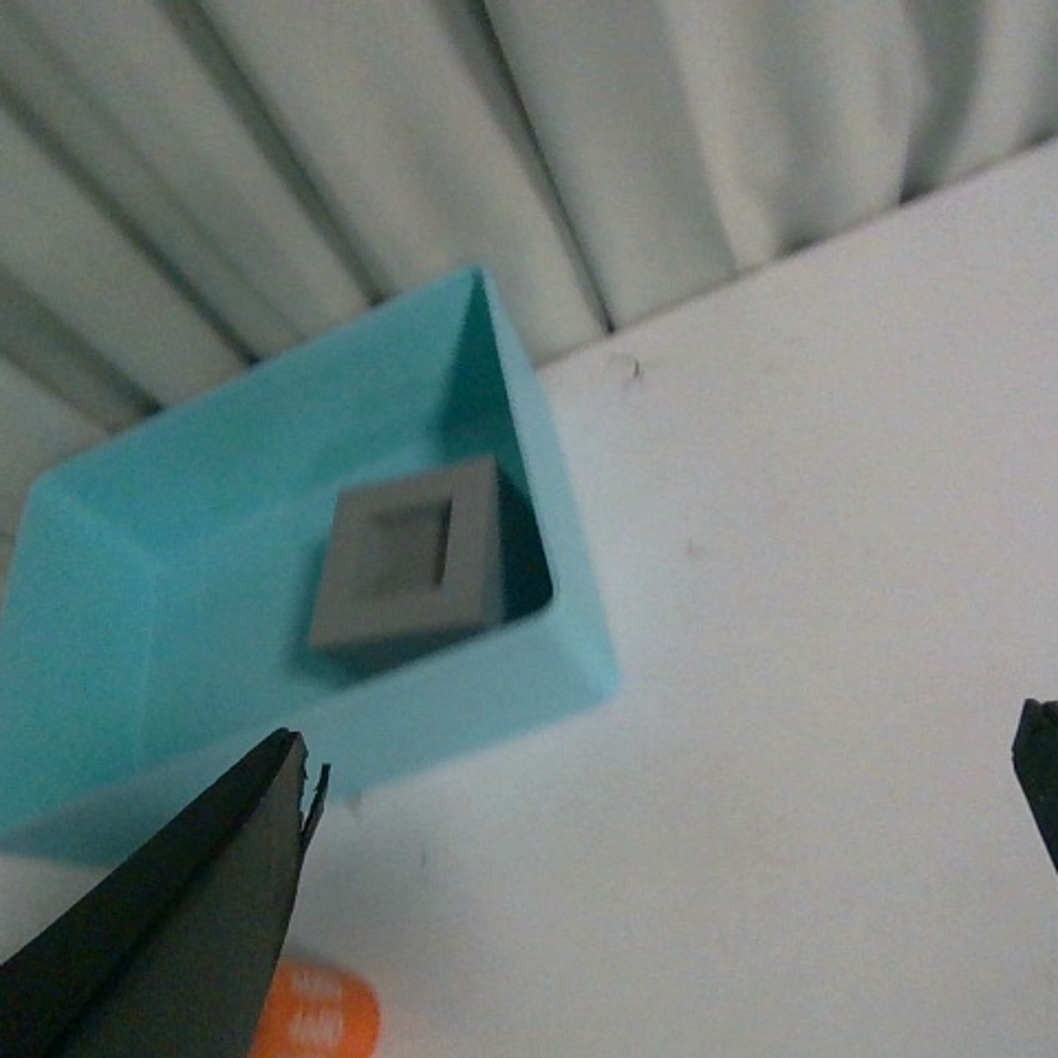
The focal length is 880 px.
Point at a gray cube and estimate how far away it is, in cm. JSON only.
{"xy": [413, 571], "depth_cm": 42.1}
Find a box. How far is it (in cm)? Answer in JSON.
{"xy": [148, 651], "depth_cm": 56.3}
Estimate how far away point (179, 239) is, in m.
0.439
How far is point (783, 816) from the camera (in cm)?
37.2
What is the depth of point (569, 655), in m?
0.372
